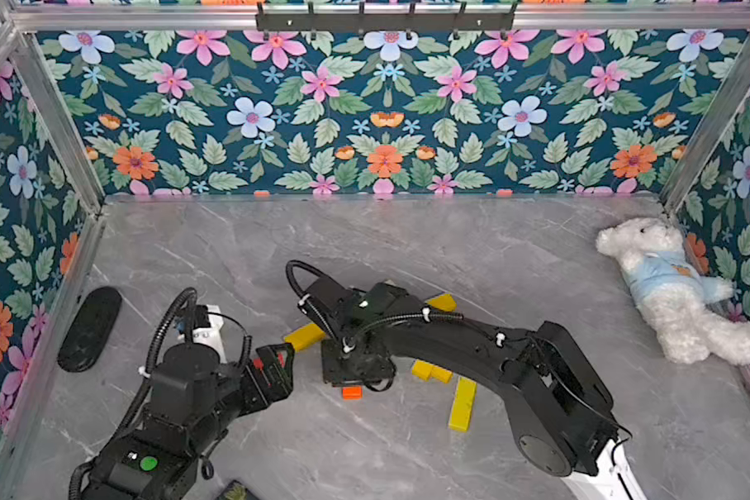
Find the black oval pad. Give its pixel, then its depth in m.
(96, 311), 1.019 m
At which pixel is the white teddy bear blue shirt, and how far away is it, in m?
(675, 298), 0.964 m
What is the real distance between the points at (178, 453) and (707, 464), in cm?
75.6
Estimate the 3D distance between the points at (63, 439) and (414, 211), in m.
0.734
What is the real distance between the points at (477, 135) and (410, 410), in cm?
53.7
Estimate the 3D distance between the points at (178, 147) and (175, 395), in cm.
69.8
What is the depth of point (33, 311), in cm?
106.2
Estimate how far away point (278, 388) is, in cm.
71.9
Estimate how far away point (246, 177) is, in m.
1.227
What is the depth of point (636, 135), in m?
1.151
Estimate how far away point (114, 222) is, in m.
1.201
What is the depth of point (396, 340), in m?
0.683
